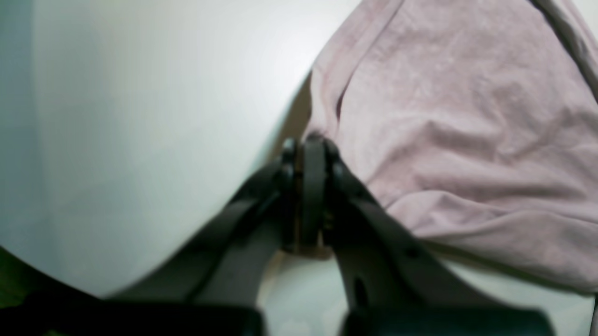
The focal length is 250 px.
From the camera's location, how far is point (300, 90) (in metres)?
0.189

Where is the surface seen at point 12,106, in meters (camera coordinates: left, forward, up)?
(0.175, 0.149, 0.039)

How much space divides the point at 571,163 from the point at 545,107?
54mm

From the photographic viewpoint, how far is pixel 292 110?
0.187 m

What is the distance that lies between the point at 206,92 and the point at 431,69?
0.168 metres

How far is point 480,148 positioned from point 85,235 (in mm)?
281

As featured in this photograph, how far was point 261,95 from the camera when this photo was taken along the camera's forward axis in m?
0.183

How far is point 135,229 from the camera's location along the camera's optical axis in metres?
0.161

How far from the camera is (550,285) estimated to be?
214 millimetres

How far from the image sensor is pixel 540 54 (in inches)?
8.48

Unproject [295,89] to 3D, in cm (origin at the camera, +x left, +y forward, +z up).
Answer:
(0.6, 18.9, 6.0)

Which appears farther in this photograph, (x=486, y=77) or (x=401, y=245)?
(x=486, y=77)

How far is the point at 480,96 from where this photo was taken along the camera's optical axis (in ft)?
0.657

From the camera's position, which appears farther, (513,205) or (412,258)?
(513,205)

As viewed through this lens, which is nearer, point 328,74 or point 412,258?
point 412,258

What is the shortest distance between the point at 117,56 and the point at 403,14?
201mm

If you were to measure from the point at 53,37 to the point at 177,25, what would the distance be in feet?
0.242

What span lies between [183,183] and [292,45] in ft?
0.414

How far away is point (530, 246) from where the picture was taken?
0.641 feet

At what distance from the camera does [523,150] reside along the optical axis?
206mm

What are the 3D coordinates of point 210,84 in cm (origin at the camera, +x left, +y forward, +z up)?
(6.5, 17.5, 6.0)
